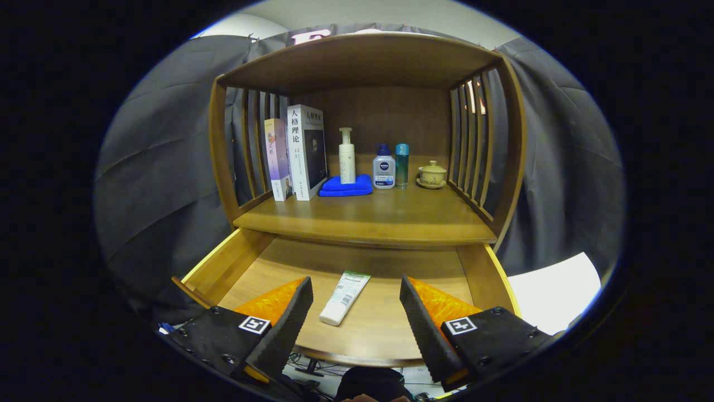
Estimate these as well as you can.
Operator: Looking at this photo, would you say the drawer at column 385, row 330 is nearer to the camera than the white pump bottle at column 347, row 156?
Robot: Yes.
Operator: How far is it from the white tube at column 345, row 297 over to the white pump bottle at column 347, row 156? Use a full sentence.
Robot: The estimated distance from the white pump bottle at column 347, row 156 to the white tube at column 345, row 297 is 39.0 centimetres.
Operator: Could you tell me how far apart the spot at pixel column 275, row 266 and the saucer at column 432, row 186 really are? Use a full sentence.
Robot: Measured point to point, the spot at pixel column 275, row 266 and the saucer at column 432, row 186 are 46.8 centimetres apart.
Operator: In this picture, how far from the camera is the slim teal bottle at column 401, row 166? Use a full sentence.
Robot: The estimated depth of the slim teal bottle at column 401, row 166 from the camera is 47.1 centimetres.
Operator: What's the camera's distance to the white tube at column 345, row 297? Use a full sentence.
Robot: The white tube at column 345, row 297 appears at a camera distance of 26.7 centimetres.
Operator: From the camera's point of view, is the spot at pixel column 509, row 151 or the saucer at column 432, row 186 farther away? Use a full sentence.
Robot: Comparing the spot at pixel column 509, row 151 and the saucer at column 432, row 186, the more distant object is the saucer at column 432, row 186.
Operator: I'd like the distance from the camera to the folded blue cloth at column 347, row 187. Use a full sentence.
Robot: From the lens, the folded blue cloth at column 347, row 187 is about 45.4 centimetres away.
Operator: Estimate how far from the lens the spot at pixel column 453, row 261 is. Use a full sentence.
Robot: The spot at pixel column 453, row 261 has a depth from the camera of 35.8 centimetres.
